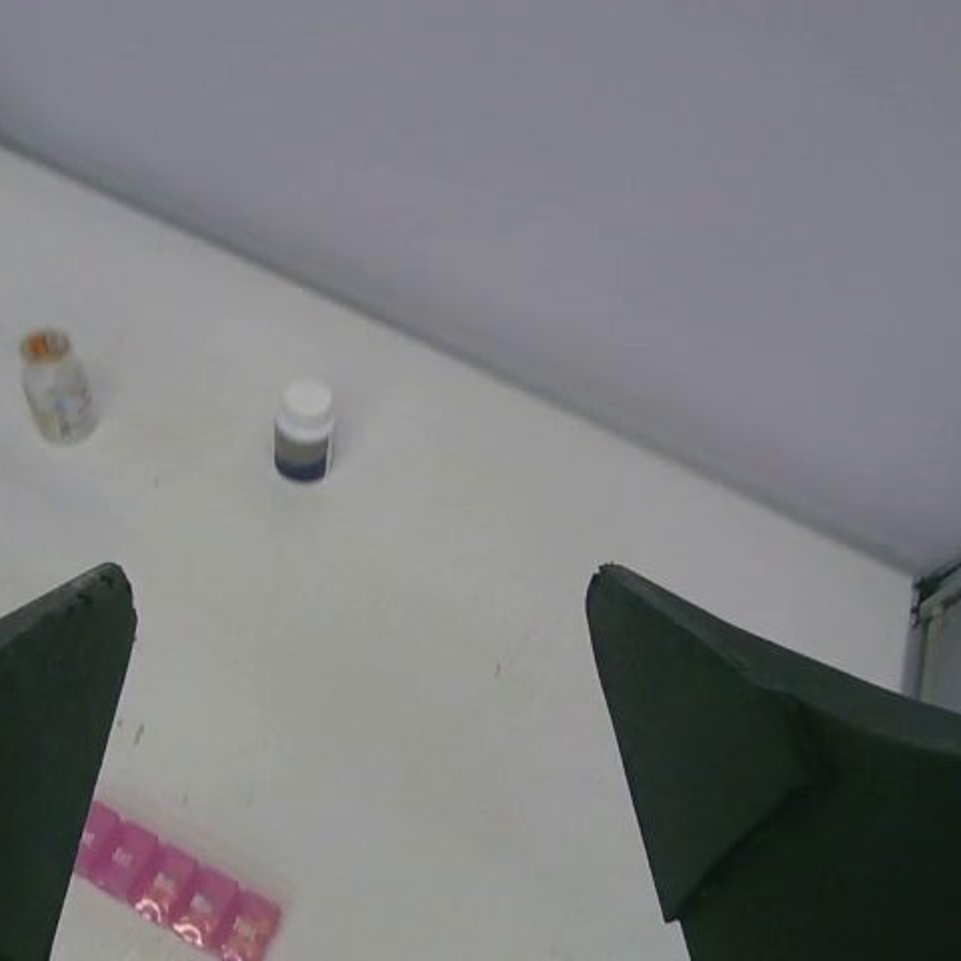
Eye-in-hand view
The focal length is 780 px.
**What forward distance along the approach axis separates the fingertips from the pink pill-organizer strip, in inches? Return JSON.**
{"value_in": 1.2}

**Estimate how far the pink pill-organizer strip sits to the left or right of the gripper tips. Measure in inches. Return JSON. Positive means left.**
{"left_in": 4.9}

